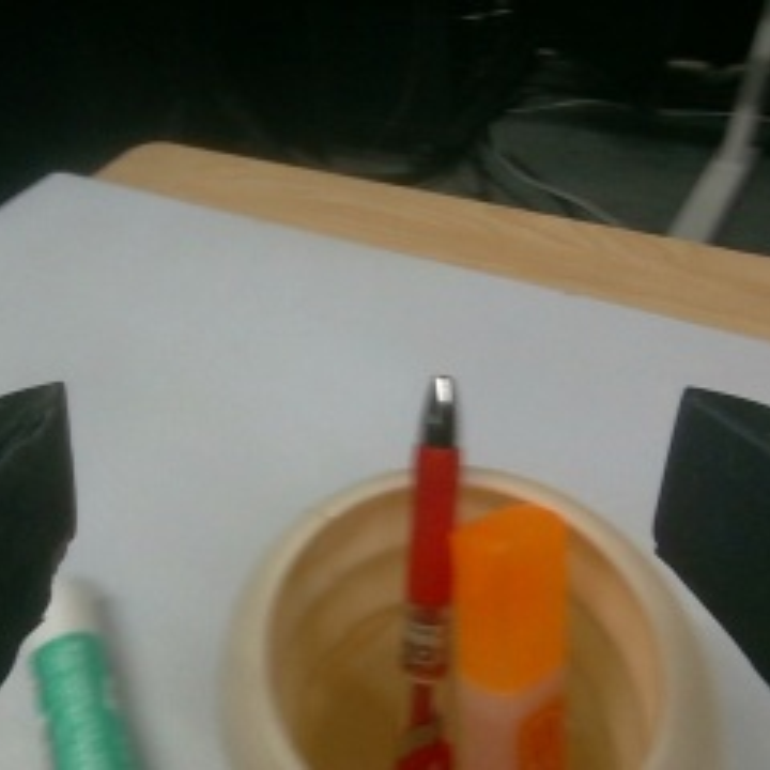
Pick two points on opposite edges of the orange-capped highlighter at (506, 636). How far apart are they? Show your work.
Physical span ≈ 2.4 cm
Endpoints: (457, 636), (566, 636)
Apparent span = 566 − 457 = 109 px
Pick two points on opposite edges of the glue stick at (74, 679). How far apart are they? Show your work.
Physical span ≈ 2.2 cm
Endpoints: (38, 687), (107, 672)
Apparent span = √((107 − 38)² + (687 − 672)²) = 71 px
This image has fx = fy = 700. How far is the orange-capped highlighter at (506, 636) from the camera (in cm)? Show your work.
Depth = focal length × physical span / apparent span = 700 × 2.4 / 109 = 15.4 cm
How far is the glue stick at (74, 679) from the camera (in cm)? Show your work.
Depth = focal length × physical span / apparent span = 700 × 2.2 / 71 = 21.7 cm
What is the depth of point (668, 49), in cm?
144.5
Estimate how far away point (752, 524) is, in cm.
7.5
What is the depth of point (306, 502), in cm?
29.2
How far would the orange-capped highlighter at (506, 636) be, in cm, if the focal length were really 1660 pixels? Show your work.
Depth = focal length × physical span / apparent span = 1660 × 2.4 / 109 = 36.6 cm
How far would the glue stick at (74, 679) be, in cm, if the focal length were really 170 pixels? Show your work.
Depth = focal length × physical span / apparent span = 170 × 2.2 / 71 = 5.3 cm
